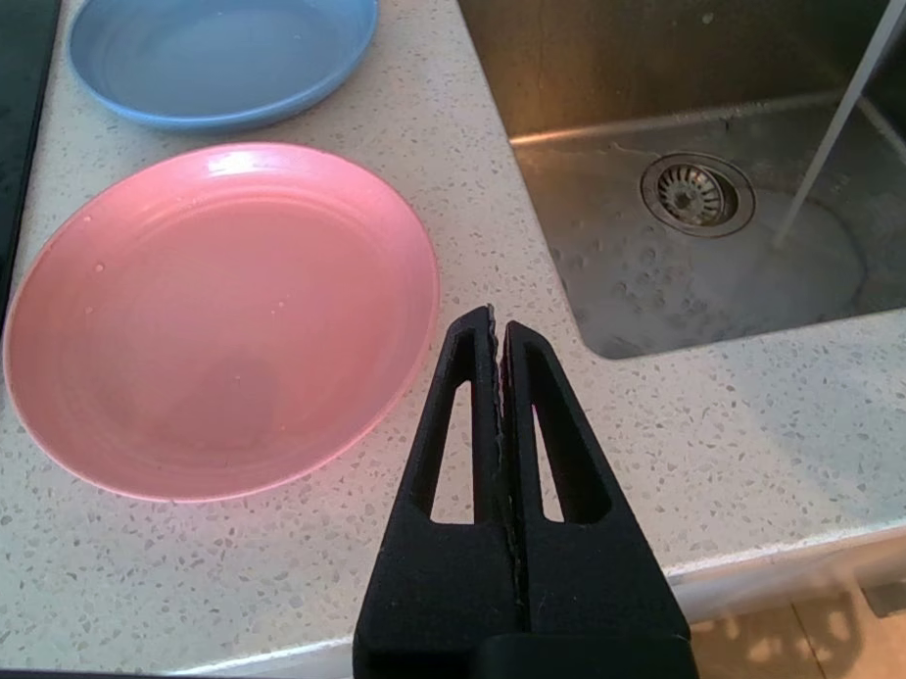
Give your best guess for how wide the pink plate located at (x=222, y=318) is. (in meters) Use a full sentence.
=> The width across the pink plate located at (x=222, y=318) works out to 0.197 m.
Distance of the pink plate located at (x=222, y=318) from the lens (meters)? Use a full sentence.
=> Relative to the camera, the pink plate located at (x=222, y=318) sits at a depth of 0.316 m.
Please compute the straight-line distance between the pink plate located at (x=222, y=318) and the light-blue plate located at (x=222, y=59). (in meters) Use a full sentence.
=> The estimated distance from the light-blue plate located at (x=222, y=59) to the pink plate located at (x=222, y=318) is 0.217 m.
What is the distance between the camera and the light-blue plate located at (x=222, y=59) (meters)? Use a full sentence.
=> In camera coordinates, the light-blue plate located at (x=222, y=59) has a depth of 0.428 m.
